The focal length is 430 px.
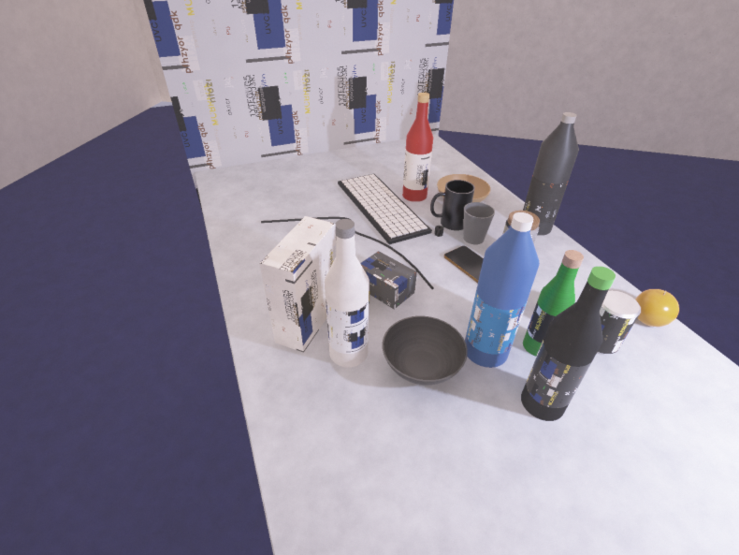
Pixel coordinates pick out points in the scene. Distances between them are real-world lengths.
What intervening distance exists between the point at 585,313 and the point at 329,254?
0.461m

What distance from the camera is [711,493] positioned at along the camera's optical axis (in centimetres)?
65.4

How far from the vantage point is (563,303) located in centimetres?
75.8

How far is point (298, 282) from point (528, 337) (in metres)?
0.459

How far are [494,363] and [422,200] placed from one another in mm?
628

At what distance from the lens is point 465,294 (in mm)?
989

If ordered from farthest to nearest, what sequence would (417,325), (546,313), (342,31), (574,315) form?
(342,31), (417,325), (546,313), (574,315)

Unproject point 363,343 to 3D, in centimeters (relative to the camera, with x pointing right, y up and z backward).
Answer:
(-1.1, -12.2, -80.2)

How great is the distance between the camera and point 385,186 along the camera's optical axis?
133.5 cm

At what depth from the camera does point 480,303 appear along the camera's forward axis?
0.756 m

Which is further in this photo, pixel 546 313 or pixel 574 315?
pixel 546 313

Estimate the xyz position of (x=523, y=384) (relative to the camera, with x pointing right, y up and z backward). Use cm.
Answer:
(28.7, -19.8, -80.2)

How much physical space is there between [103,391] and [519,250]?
74.73 inches

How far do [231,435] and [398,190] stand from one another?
1159mm

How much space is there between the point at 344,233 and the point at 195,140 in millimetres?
959

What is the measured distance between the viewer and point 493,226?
1.205 metres

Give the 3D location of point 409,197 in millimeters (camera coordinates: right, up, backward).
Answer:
(121, 242, -1296)

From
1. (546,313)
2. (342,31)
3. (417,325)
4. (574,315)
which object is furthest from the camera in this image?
(342,31)

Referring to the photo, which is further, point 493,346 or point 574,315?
point 493,346

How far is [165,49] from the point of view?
3.927 ft

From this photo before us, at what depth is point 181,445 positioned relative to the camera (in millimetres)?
1680

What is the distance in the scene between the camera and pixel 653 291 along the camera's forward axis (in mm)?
896

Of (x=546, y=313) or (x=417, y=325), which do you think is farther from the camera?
(x=417, y=325)
